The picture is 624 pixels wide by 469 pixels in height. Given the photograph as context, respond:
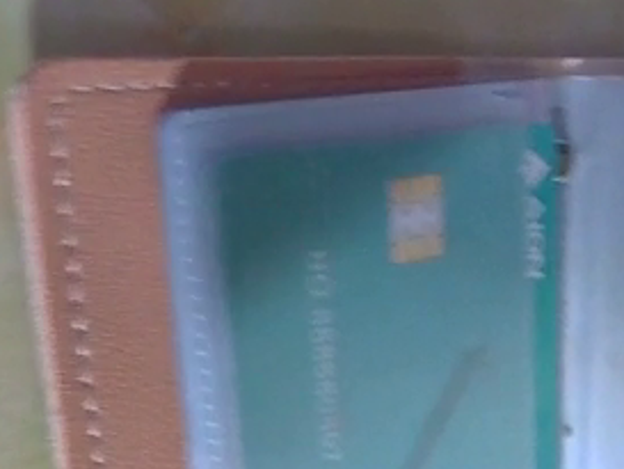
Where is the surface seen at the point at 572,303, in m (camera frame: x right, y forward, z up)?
(0.040, 0.135, -0.011)

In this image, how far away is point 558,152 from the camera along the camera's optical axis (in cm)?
12.8

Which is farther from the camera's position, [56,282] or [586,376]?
[586,376]

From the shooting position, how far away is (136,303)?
0.328 feet

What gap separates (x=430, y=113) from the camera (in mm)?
114

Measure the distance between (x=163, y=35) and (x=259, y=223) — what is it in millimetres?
23

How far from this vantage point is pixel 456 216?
4.63 inches

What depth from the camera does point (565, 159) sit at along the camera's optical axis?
13.0 centimetres

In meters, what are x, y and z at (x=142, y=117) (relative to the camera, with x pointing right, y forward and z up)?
(-0.017, 0.098, 0.012)

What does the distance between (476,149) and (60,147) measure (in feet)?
0.169

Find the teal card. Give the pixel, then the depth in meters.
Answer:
[396, 392], 0.116 meters

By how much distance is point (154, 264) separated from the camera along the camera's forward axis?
0.100 meters

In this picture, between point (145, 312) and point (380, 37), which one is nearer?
point (145, 312)

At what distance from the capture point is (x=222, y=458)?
10.3 centimetres

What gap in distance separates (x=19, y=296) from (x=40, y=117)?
0.061ft

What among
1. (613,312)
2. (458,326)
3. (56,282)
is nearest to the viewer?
(56,282)

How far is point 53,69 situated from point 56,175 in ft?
0.034

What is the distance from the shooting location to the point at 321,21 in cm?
11.5
